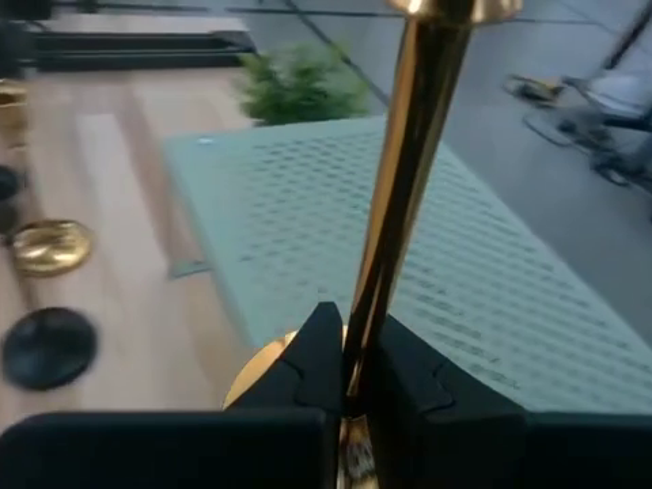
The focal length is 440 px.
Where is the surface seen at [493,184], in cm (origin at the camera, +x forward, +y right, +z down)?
(202.8, 75.5, -27.3)

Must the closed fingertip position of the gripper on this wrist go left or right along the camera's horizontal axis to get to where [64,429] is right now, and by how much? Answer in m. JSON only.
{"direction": "left", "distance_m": 0.027}

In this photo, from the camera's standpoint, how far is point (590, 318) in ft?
0.919

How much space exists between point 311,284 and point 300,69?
28.0cm

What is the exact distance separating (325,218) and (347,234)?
0.019 metres

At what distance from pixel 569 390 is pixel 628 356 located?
0.059 meters

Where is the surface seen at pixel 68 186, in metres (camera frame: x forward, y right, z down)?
(0.445, -0.267, -0.060)

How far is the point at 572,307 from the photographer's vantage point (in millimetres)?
282

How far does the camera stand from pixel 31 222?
40.3 centimetres

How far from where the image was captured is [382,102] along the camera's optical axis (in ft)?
7.767

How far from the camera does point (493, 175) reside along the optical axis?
81.65 inches

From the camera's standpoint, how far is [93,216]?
1.404 feet

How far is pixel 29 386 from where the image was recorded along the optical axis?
12.00 inches

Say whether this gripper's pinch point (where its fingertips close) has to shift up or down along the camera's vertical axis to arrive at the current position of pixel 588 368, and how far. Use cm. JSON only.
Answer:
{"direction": "down", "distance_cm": 5.0}

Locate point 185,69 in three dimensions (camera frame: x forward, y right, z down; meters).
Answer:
(0.653, -0.211, -0.261)

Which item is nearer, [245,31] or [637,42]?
[245,31]

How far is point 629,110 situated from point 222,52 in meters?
2.630

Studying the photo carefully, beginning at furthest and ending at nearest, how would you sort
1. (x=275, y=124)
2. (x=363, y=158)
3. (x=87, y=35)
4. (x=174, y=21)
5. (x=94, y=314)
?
(x=174, y=21) → (x=87, y=35) → (x=275, y=124) → (x=94, y=314) → (x=363, y=158)

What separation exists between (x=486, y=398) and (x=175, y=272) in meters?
0.382

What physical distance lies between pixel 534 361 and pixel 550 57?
3.585 metres

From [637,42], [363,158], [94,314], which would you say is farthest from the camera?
[637,42]

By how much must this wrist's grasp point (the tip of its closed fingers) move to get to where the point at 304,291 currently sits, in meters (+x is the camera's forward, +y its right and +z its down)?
(0.132, -0.018, 0.007)

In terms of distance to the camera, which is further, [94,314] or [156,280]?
[156,280]

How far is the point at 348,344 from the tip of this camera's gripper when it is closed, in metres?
0.020

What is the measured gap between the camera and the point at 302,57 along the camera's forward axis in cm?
43.5

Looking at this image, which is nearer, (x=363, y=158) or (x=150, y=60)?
(x=363, y=158)

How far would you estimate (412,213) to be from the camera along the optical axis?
0.216ft
